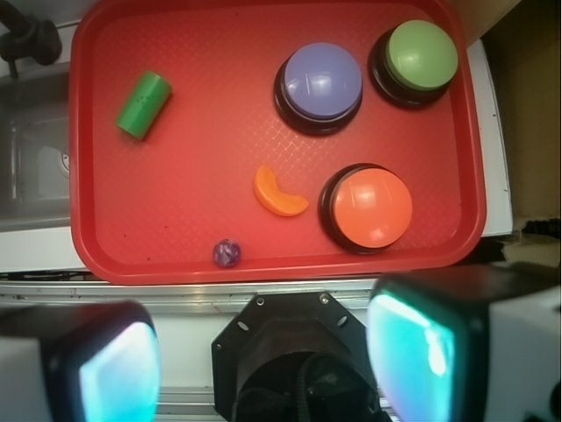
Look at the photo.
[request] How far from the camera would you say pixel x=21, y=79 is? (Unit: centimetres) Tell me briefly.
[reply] Roughly 29.3 cm from the viewpoint.
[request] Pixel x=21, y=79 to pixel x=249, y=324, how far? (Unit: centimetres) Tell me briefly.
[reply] 36.2 cm
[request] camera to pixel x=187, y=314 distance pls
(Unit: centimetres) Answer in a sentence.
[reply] Pixel x=187, y=314 sits about 28.0 cm away.
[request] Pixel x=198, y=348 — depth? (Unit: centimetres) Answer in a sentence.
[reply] The camera is 28.1 cm from pixel x=198, y=348.
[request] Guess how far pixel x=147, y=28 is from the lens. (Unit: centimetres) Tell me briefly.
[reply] Depth: 28.7 cm.
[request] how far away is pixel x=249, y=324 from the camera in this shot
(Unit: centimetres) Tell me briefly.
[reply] Approximately 26.5 cm.
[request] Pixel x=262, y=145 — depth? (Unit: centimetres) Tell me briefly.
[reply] About 28.5 cm from the camera.
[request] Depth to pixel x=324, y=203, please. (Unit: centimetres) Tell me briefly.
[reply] Looks like 27.1 cm.
